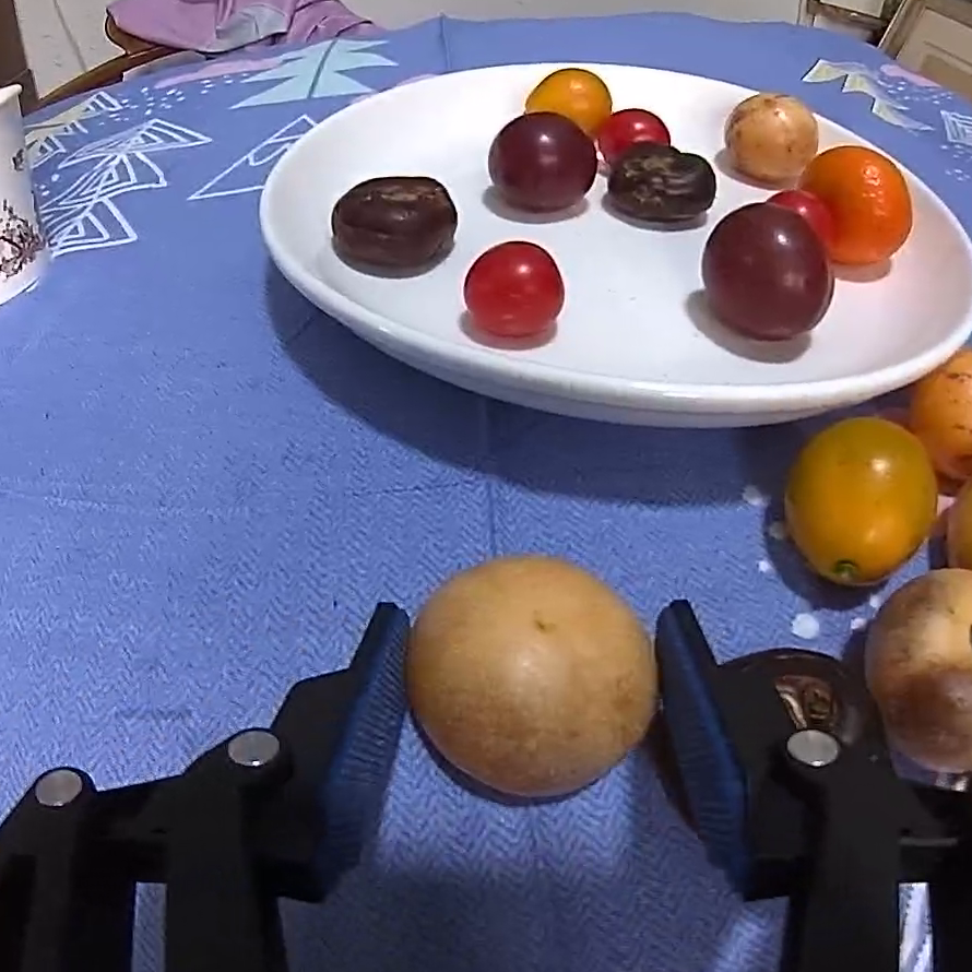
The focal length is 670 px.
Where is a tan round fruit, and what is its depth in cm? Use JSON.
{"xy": [531, 665], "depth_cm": 10.1}
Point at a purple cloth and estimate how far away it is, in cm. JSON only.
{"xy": [227, 6], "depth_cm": 77.7}
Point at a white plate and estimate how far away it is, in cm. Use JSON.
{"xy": [635, 350], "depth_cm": 19.1}
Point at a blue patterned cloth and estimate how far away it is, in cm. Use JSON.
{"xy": [161, 493], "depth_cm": 15.9}
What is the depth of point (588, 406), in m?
0.146
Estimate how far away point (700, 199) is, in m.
0.234
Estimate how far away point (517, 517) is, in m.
0.160
